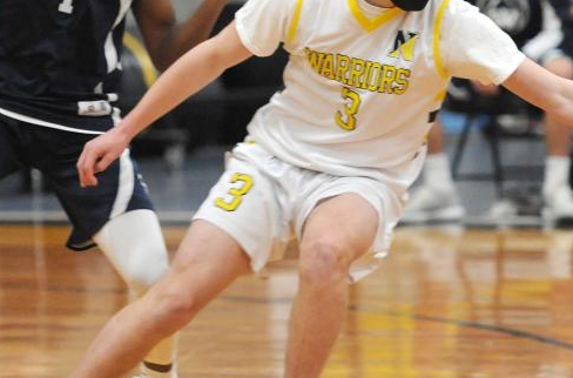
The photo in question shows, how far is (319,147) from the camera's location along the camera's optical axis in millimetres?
7782

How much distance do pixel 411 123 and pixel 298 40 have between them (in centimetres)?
35

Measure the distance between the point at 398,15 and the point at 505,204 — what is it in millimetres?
8545

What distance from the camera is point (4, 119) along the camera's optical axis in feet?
27.3

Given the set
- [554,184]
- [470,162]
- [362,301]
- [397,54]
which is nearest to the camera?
[397,54]

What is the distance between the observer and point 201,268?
7439 mm

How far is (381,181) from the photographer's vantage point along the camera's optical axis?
7.72 meters

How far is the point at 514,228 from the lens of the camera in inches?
612

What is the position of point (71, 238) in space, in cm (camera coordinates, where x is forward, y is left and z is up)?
(845, 57, -13)

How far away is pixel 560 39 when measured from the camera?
15.9 meters

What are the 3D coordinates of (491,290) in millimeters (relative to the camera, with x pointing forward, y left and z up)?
(12489, -800, -396)

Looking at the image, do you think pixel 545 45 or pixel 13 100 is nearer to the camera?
pixel 13 100

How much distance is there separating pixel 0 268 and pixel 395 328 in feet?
11.0

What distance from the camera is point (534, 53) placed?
51.6 ft

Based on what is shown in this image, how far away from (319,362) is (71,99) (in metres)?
1.33

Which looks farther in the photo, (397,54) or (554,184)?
(554,184)

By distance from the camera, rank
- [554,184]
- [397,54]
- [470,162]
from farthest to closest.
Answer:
[470,162] → [554,184] → [397,54]

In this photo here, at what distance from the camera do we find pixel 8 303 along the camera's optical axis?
12.5 metres

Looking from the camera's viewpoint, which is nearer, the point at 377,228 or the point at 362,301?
the point at 377,228

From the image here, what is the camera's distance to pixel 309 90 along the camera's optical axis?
25.6 ft

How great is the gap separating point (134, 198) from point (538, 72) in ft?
4.26

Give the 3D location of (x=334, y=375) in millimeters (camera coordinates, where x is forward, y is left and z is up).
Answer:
(9836, -146, -572)

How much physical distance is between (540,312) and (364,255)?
4.10 m
